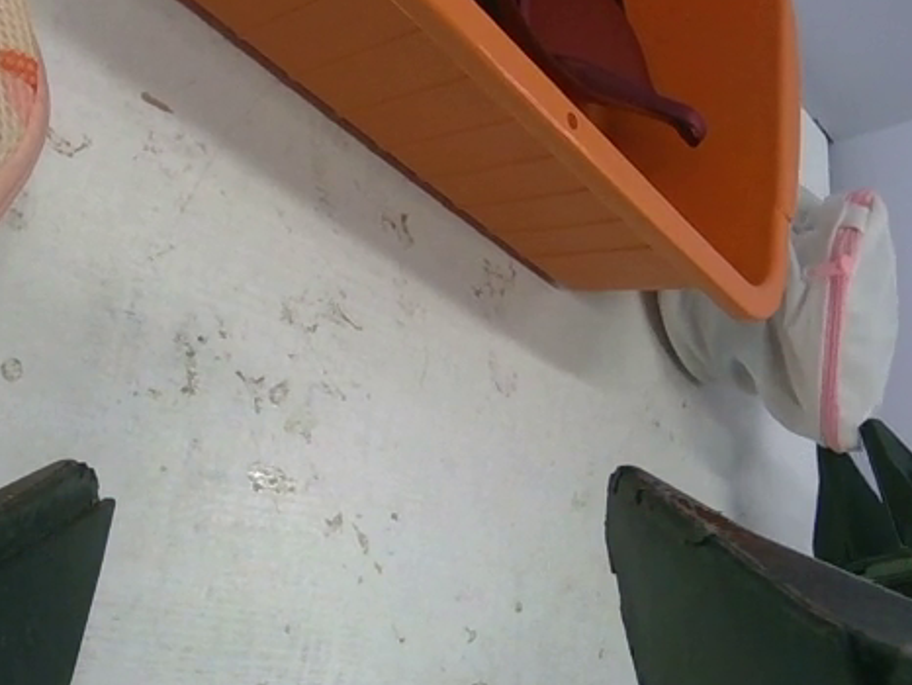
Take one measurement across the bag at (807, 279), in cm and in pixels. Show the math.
Real span ≈ 12.5 cm
Opposite edges: (747, 391), (855, 193)
Span in the image = sqrt((855 - 747)^2 + (391 - 193)^2) = 226 px
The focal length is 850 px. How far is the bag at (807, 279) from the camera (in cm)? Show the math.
Depth = focal length * real span / span in the image = 850 * 12.5 / 226 = 47.0 cm
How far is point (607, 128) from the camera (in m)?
0.477
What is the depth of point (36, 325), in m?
0.256
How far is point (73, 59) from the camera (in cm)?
27.5
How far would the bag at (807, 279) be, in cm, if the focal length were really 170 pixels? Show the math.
Depth = focal length * real span / span in the image = 170 * 12.5 / 226 = 9.4 cm
